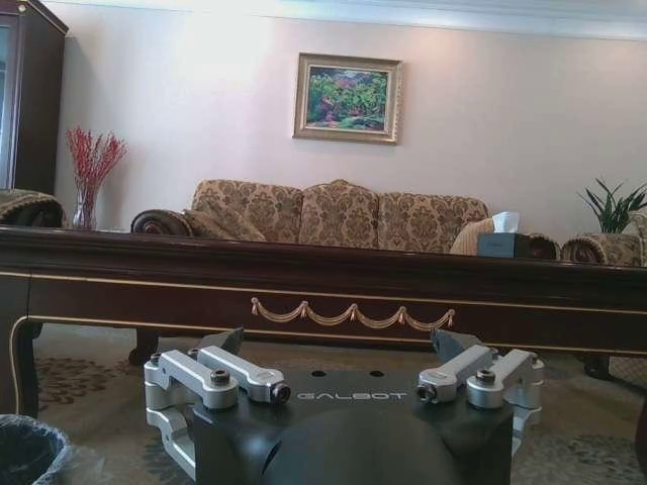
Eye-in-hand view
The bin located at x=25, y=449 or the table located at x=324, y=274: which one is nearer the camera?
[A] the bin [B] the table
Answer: [A] the bin
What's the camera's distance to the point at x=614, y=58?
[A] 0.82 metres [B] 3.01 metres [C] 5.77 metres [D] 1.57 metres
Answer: [B] 3.01 metres
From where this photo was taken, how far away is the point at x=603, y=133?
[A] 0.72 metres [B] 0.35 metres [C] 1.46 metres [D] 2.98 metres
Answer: [D] 2.98 metres
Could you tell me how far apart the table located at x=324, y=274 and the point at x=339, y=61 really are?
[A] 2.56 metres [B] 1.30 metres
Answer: [A] 2.56 metres
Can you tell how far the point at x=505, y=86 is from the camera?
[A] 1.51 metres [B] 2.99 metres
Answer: [B] 2.99 metres
